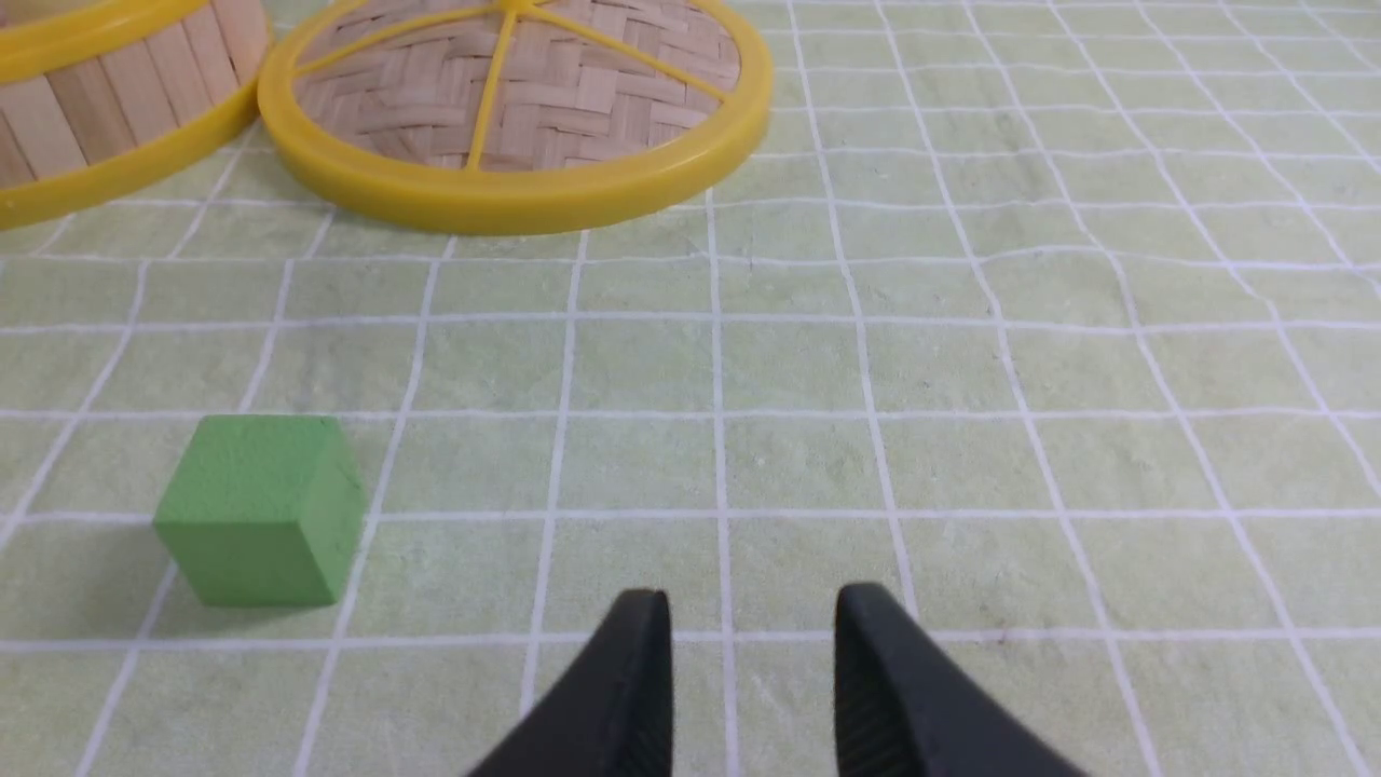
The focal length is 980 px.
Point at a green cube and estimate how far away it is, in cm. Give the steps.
Pixel: (260, 507)
Edges: (157, 509), (365, 513)
Span in the image = √((365 - 157)² + (513 - 509)²) = 208 px
True span ≈ 5.0 cm
Distance = focal length · true span / span in the image = 980 · 5.0 / 208 = 23.6 cm
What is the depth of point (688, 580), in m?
0.256
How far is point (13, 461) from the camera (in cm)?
28.2
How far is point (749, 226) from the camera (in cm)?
36.9
